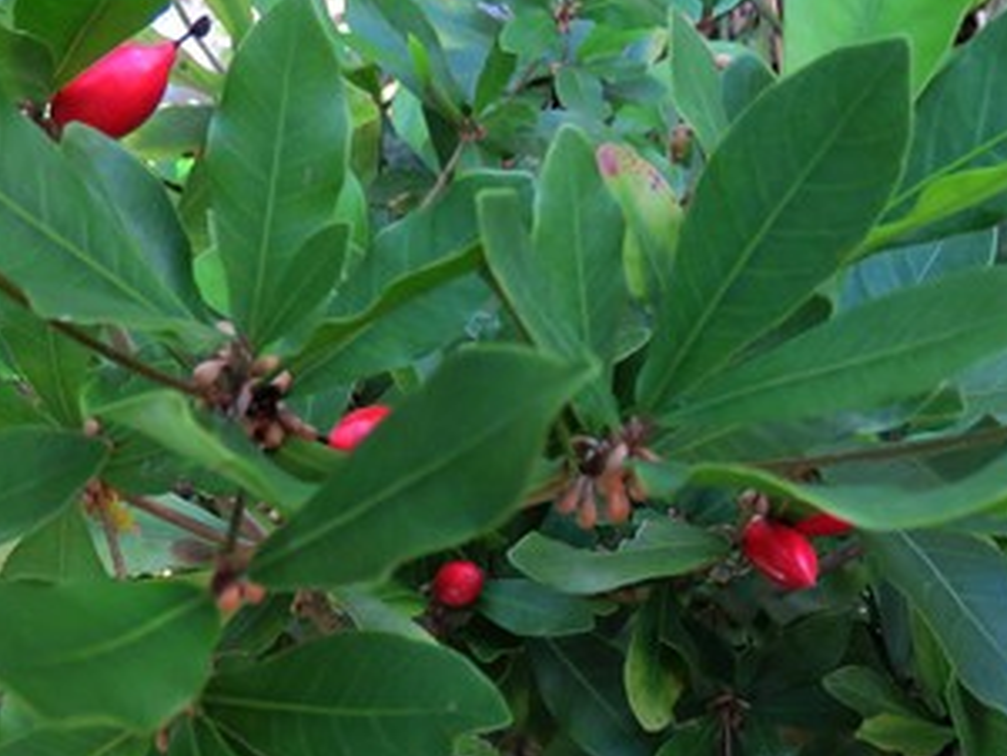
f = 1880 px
Operator: How wide is the bright red fruit located at (122, 85), so I know how far to open the claw?
Robot: around 1.1 cm
Operator: Give the true size of the bright red fruit located at (122, 85) along its longest axis.
Robot: around 2.7 cm
Operator: i need the depth for the bright red fruit located at (122, 85)
Robot: around 28.3 cm
